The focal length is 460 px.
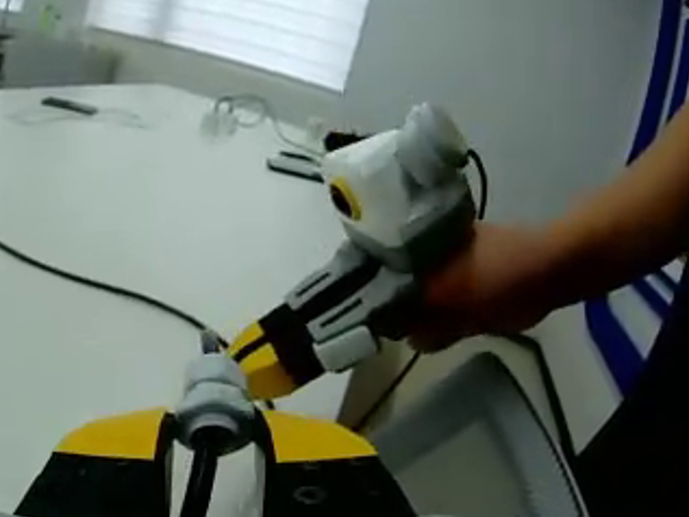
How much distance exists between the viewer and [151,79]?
2483 mm

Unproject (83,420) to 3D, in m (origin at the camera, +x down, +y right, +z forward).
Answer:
(0.134, -0.193, 0.303)

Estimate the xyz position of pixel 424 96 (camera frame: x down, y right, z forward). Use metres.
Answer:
(-0.826, 0.457, 2.313)

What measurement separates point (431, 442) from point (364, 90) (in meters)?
2.268

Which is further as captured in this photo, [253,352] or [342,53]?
[342,53]

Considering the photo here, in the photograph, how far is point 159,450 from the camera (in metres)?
0.087

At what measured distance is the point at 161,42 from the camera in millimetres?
2408

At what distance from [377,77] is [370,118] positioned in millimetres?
225

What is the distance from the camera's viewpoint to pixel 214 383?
12.3cm

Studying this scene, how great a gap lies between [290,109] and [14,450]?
7.856 feet

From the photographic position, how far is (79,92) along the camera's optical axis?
1.314 metres

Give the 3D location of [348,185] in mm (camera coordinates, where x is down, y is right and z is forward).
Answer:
(-40, 3, 253)

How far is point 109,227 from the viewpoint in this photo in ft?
1.941

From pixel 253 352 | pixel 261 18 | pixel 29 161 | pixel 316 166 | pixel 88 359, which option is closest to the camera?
pixel 253 352

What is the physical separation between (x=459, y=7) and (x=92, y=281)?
232.1cm

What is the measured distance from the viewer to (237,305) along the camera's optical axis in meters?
0.546

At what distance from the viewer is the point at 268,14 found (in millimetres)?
2297

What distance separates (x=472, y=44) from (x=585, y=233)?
227.7 cm

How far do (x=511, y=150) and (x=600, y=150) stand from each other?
552 mm

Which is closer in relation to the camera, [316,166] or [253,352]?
[253,352]

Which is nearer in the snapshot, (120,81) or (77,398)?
(77,398)

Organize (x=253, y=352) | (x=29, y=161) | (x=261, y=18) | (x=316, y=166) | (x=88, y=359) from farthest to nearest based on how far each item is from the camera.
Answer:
(x=261, y=18) > (x=316, y=166) > (x=29, y=161) > (x=88, y=359) > (x=253, y=352)

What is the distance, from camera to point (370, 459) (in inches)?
3.59
